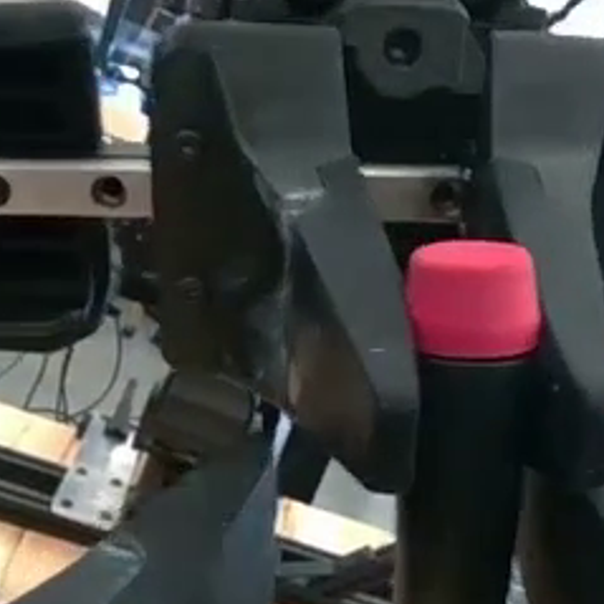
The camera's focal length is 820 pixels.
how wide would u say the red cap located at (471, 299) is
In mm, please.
14 mm
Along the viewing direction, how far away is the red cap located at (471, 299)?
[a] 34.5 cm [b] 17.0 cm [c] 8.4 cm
[c]
